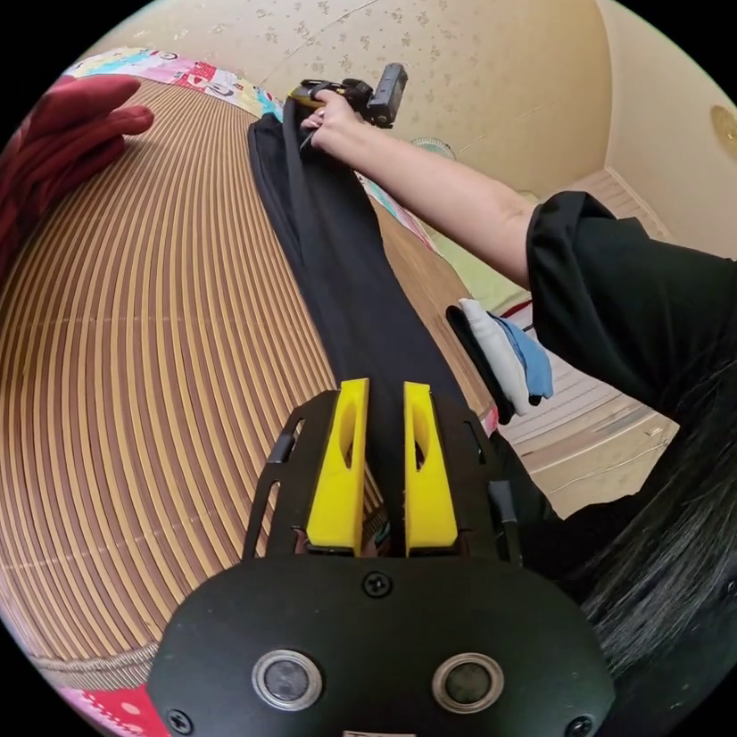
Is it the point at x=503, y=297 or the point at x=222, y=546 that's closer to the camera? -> the point at x=222, y=546
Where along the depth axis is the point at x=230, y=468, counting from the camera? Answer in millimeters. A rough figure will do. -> 119 mm
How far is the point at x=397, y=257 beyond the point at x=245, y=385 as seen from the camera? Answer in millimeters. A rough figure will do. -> 433 mm
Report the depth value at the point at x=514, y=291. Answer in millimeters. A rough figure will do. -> 1778 mm
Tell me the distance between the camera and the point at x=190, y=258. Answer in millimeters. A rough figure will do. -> 161 mm
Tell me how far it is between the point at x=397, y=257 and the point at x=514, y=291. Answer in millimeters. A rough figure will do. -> 1660 mm
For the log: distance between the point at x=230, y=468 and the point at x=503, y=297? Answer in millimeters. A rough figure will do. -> 2156 mm
